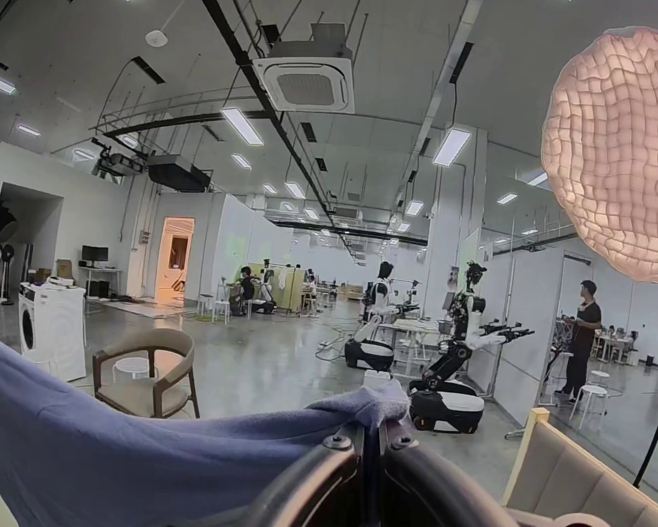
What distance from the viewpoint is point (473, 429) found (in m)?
1.969

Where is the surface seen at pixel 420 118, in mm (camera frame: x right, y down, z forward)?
(1846, -3219, 5516)

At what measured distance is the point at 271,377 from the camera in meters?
3.225

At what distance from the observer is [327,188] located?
322.25 inches

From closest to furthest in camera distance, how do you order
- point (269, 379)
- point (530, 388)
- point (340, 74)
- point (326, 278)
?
point (530, 388)
point (340, 74)
point (269, 379)
point (326, 278)

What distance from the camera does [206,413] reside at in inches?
82.92

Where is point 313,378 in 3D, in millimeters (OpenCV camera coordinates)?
(-223, 1409, 3321)

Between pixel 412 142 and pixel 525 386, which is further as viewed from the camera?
pixel 412 142

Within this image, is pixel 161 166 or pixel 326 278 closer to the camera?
pixel 161 166

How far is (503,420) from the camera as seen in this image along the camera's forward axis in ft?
7.144

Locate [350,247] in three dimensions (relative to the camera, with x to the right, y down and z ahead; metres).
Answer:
(0.562, -0.435, 7.544)

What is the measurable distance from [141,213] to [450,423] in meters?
8.055

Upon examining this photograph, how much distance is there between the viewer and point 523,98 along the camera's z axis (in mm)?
3766

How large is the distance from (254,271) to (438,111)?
5.739 meters

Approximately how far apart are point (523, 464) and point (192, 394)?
1.750 meters

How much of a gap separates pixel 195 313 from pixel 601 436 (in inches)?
300.34

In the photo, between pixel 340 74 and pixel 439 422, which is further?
pixel 340 74

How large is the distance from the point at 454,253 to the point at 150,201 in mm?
7737

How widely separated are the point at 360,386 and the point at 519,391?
181.2 cm

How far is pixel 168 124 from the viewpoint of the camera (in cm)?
452.9

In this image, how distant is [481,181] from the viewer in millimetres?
5385

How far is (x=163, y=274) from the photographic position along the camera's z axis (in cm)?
706.2

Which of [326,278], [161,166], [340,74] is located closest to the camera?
[340,74]
